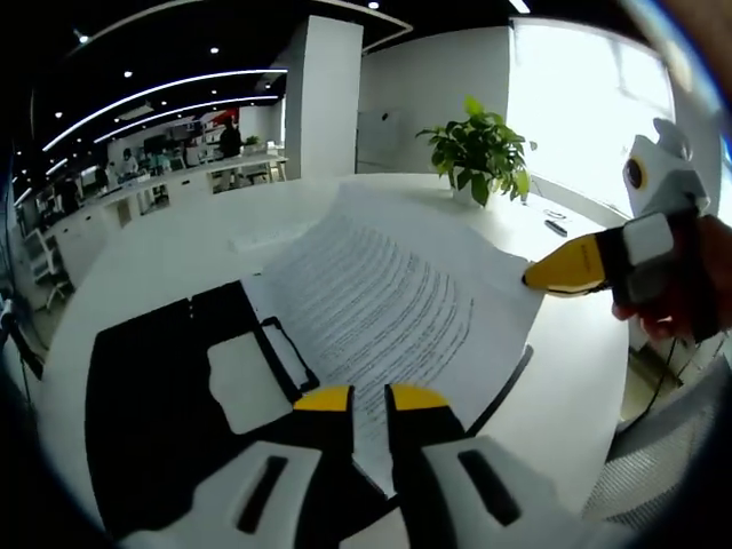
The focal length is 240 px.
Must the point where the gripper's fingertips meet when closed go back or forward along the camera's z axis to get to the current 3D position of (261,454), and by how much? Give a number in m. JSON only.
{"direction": "back", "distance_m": 0.066}

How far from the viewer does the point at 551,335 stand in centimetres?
24.1

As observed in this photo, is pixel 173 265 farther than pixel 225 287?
Yes

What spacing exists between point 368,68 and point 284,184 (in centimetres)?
347.6

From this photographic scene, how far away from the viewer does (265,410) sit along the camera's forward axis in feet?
0.510

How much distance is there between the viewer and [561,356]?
0.210m

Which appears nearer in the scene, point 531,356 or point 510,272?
point 510,272

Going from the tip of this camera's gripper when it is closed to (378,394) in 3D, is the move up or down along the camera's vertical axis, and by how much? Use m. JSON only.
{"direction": "down", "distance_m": 0.035}

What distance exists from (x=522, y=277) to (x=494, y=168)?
575 mm

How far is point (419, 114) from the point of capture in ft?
8.113

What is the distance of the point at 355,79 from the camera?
7.364 ft

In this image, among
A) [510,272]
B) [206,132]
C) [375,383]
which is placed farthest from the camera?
[206,132]

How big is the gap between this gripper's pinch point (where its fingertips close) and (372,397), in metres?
0.066

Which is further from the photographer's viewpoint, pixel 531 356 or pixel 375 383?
pixel 531 356

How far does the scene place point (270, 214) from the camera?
55.3 cm

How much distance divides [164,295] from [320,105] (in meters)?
2.784

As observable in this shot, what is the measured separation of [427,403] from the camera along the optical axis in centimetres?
8.7

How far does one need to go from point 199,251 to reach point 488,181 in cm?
77.3

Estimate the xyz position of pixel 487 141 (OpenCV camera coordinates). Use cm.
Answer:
(36.7, -41.1, 59.8)

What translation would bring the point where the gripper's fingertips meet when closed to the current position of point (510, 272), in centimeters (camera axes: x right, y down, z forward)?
(8.4, -5.9, 1.6)

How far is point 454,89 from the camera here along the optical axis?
1994 mm

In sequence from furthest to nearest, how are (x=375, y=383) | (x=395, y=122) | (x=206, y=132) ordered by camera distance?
1. (x=206, y=132)
2. (x=395, y=122)
3. (x=375, y=383)

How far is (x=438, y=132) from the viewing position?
66.9cm

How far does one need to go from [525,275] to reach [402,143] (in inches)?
127.22

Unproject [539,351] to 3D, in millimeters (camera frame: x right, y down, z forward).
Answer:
(199, 91, 220)

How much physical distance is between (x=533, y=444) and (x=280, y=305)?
290mm

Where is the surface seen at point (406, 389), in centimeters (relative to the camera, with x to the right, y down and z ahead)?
(1.7, 5.2, 10.0)
